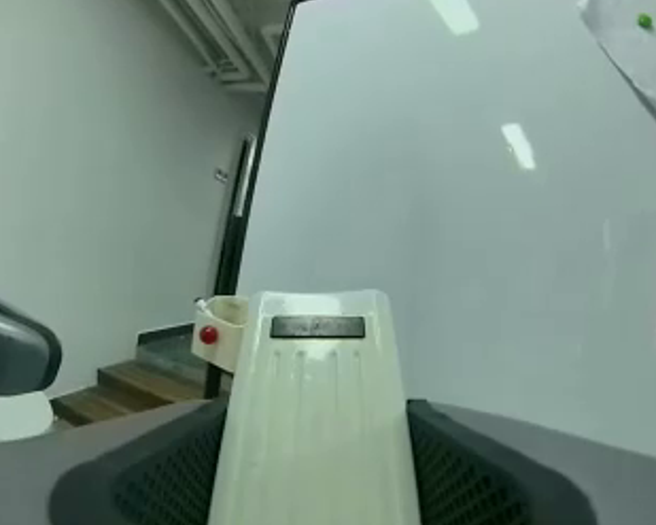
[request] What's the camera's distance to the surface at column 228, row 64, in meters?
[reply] 2.361 m, roughly.
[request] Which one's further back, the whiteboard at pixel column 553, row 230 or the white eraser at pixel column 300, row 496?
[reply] It's the whiteboard.
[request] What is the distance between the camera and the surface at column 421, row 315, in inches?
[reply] The depth is 19.2 in.
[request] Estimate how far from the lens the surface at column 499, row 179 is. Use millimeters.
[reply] It's roughly 449 mm from the lens.
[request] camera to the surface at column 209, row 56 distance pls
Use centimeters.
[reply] It's roughly 220.2 cm from the lens.
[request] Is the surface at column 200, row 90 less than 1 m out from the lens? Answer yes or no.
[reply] No
